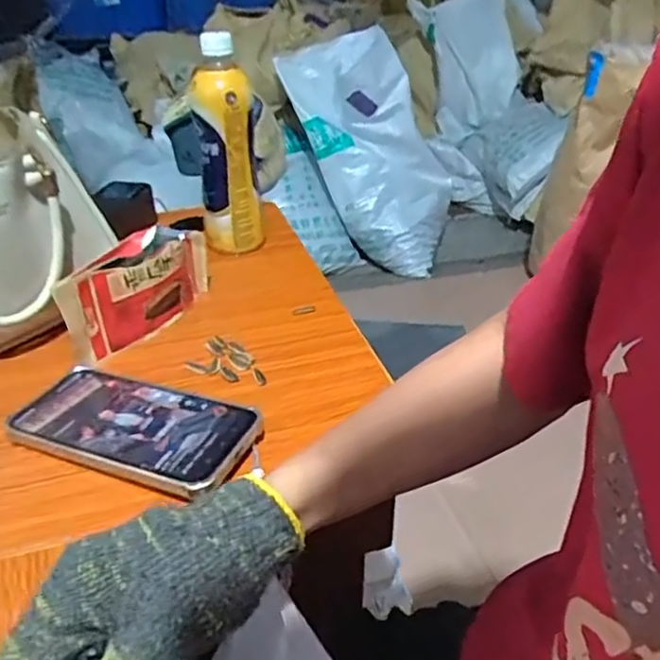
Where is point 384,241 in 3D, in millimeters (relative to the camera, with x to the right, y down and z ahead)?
(162, -263, 1872)

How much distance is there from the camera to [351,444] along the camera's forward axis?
1.051ft

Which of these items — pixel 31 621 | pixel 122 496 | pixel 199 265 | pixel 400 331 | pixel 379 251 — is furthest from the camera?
pixel 379 251

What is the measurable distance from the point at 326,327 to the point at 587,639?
402 millimetres

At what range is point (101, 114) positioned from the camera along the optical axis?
1.99 metres

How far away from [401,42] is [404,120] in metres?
0.84

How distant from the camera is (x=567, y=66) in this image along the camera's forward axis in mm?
2040

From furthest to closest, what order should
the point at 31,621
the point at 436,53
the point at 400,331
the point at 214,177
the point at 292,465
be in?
the point at 436,53 > the point at 400,331 > the point at 214,177 > the point at 292,465 > the point at 31,621

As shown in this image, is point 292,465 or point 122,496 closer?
point 292,465

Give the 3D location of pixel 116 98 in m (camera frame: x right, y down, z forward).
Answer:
(-0.689, -0.747, 2.031)

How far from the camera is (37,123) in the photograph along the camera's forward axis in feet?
1.73

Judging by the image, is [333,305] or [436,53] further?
[436,53]

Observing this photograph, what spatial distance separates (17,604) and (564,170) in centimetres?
144.5

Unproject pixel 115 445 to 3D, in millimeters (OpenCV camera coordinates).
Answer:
(-142, 77, 416)

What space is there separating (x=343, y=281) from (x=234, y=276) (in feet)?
4.34

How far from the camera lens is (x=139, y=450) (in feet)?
1.35

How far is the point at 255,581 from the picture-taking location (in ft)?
0.91

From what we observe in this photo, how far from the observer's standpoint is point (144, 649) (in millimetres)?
248

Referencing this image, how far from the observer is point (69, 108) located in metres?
1.90

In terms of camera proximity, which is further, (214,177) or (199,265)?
(214,177)

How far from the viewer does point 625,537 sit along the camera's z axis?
163 mm

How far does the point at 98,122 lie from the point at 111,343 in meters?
1.72

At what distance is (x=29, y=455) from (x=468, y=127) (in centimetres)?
215.1
